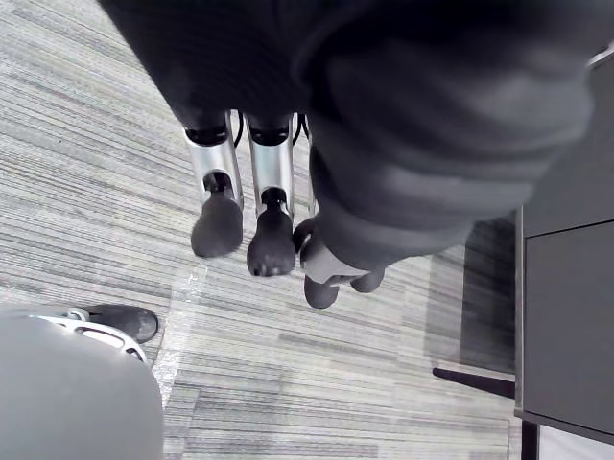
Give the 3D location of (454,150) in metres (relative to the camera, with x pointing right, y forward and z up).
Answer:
(0.025, 0.052, 0.016)

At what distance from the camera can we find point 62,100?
507 mm

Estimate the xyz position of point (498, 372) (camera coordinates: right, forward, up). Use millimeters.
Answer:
(597, 946, -425)

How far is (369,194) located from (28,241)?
620mm

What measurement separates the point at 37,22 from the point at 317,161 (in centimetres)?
74.2

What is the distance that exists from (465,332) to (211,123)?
1.003m

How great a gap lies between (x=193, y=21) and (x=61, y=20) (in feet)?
2.363

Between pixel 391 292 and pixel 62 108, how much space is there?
803 millimetres

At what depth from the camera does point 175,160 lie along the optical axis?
0.578 metres

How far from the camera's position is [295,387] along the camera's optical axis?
0.645m

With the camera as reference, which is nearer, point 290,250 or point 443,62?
point 443,62

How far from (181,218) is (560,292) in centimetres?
77.8

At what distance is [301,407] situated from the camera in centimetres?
64.5

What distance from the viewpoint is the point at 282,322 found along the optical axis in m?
0.648

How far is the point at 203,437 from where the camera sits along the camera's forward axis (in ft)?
1.824

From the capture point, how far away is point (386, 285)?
31.08 inches

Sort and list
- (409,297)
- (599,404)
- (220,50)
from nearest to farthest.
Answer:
1. (220,50)
2. (599,404)
3. (409,297)

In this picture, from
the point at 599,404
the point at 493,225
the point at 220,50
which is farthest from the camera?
the point at 493,225

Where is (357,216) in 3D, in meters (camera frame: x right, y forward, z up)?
(0.012, 0.080, 0.007)

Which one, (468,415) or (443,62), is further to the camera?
(468,415)

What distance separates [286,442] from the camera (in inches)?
24.46

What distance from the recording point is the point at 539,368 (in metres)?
0.590

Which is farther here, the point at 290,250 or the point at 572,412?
the point at 572,412
